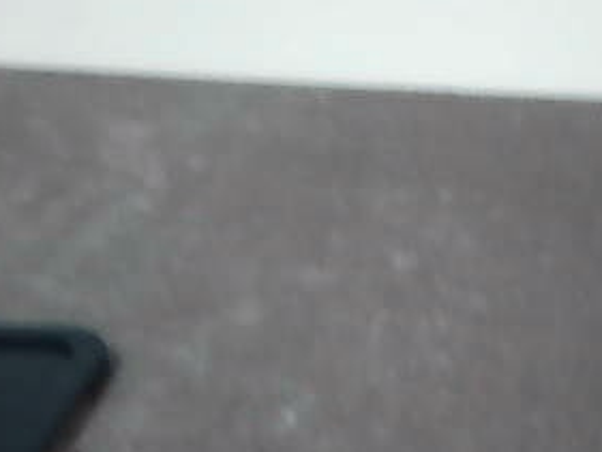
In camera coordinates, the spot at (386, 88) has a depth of 70.1cm.
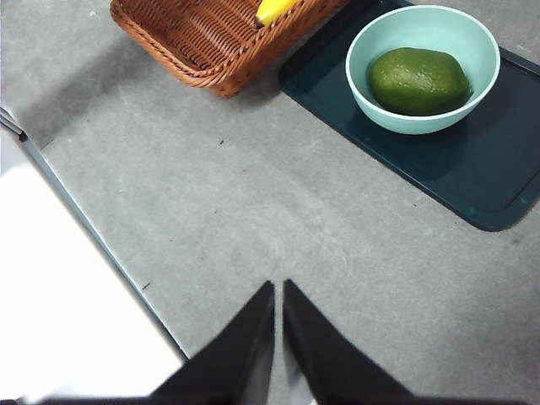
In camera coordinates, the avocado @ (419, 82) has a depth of 31.3cm.
